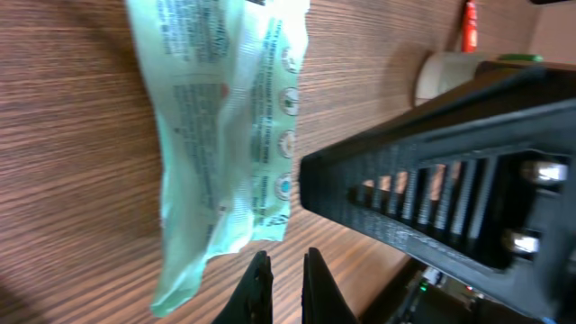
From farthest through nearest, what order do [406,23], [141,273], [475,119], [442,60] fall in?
[442,60] > [406,23] > [141,273] > [475,119]

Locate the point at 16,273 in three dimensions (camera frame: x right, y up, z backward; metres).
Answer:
(-0.094, -0.038, -0.100)

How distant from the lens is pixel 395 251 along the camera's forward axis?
0.380m

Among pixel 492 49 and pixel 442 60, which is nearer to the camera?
pixel 442 60

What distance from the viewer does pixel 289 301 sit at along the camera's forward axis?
0.751 ft

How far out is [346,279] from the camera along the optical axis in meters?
0.296

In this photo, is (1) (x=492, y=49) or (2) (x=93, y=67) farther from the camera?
(1) (x=492, y=49)

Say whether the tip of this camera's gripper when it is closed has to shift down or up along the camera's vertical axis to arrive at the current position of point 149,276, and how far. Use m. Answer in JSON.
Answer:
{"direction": "down", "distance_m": 0.020}

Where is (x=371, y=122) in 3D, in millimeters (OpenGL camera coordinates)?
(68, 33, -241)

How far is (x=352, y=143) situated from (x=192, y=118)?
5.4 centimetres

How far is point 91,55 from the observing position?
0.320ft

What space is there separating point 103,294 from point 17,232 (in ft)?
0.143

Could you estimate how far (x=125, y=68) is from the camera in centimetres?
10.6

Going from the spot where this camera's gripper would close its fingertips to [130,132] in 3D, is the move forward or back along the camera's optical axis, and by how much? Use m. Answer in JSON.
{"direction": "forward", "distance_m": 0.018}

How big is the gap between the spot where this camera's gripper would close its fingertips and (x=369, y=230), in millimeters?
29

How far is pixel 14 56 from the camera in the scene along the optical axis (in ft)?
0.280

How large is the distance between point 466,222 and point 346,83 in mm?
139

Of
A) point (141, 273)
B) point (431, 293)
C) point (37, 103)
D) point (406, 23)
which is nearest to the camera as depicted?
point (37, 103)

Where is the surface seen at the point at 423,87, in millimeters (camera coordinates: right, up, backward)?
(125, 70, -269)

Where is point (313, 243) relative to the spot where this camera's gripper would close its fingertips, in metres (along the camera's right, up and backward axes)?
(0.021, -0.030, -0.137)

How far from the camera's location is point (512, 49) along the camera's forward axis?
1.708 ft

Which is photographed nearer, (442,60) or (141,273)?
(141,273)

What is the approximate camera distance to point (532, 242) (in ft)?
0.243

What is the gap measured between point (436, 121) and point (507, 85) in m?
0.019

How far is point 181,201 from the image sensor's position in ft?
0.342

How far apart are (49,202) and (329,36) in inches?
6.35

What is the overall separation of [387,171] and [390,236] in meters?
0.021
